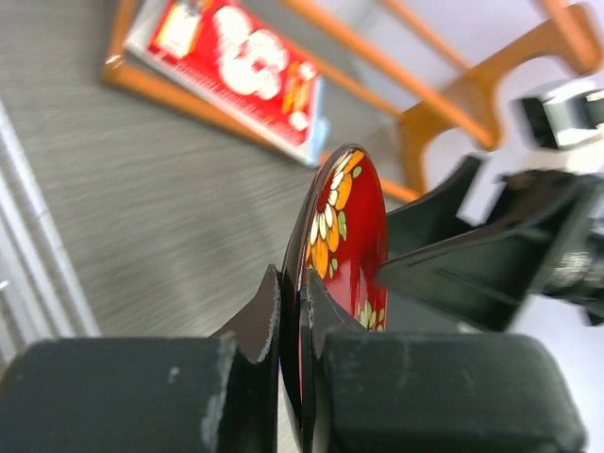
Not the pixel distance, the real one: how far is the spot at pixel (108, 246) from the spot at pixel (16, 117)? Reply in plain English.
=> About 0.124 m apart.
I want to know how far the glossy red floral plate near (357, 226) is from the camera. Reply in plain English.
=> I'd estimate 0.215 m.
Of the spot at pixel (108, 246) and the red-and-white pack near (236, 61), which has the smaller depth? Reply in plain English.
=> It looks like the spot at pixel (108, 246) is nearer.
I'm wondering how far the red-and-white pack near (236, 61) is from the glossy red floral plate near (357, 226). Reply in plain English.
=> Roughly 0.294 m.
Tell me the distance from the viewpoint to the spot at pixel (239, 137). Reply in plain English.
=> Somewhere near 0.434 m.
Taking depth into account, what's the distance between the spot at pixel (98, 220) and the spot at pixel (114, 45)? Reply in plain English.
=> About 0.156 m, straight-line.
